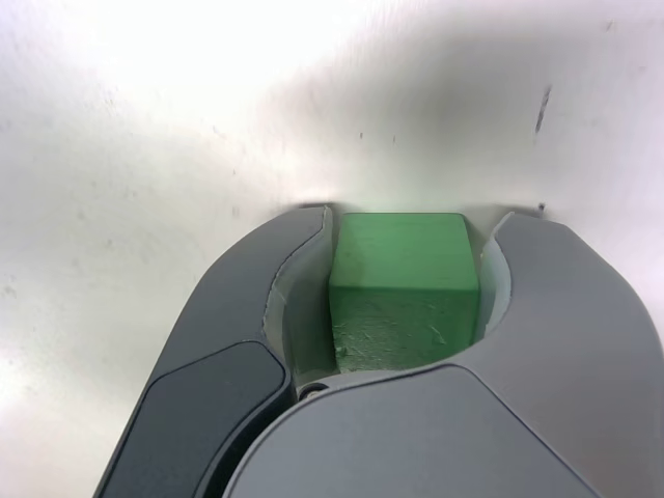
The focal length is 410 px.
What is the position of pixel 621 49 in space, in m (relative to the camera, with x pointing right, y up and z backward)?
(0.074, 0.051, -0.102)

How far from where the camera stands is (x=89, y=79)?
4.96 inches

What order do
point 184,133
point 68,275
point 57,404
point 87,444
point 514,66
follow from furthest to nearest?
point 87,444 → point 57,404 → point 68,275 → point 184,133 → point 514,66

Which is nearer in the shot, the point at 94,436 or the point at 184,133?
the point at 184,133

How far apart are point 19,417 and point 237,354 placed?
0.288 m

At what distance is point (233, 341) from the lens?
0.076 meters

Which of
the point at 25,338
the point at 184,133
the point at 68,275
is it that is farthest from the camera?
the point at 25,338

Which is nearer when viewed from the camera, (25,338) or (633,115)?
(633,115)

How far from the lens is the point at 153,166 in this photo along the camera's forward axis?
141 millimetres

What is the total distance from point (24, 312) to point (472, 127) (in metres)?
0.222

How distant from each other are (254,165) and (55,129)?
2.78 inches

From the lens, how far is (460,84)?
11.2 cm

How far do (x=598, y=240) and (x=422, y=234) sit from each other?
61 millimetres

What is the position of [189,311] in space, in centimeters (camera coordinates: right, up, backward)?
(-2.9, -1.3, -8.5)

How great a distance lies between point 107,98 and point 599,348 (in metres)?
0.146

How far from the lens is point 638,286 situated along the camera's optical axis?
14.2cm

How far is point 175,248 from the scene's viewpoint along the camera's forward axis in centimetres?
16.2

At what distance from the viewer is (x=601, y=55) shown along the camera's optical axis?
10.3cm

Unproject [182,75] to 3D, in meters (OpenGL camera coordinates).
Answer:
(-0.044, 0.052, -0.121)

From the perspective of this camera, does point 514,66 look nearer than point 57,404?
Yes

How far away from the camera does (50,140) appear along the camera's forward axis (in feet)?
0.462

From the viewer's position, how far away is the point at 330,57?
11.3 centimetres

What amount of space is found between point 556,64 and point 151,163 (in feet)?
0.420
